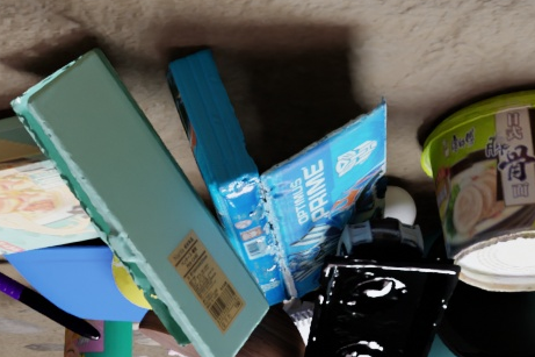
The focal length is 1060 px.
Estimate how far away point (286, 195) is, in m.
0.67
